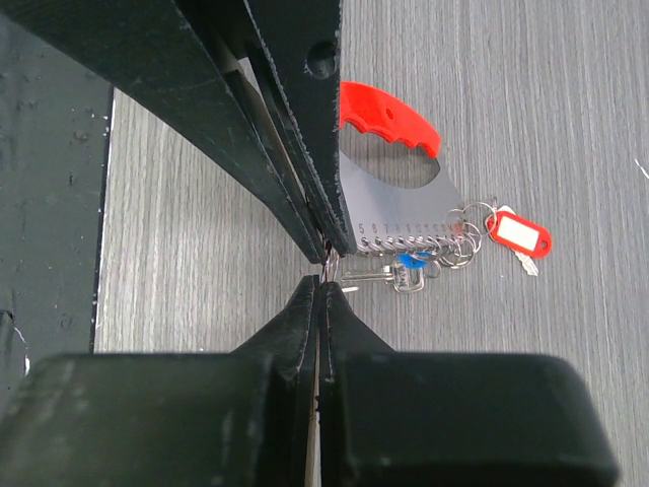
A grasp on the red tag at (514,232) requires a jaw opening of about 23 mm.
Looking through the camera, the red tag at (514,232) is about 268 mm away.
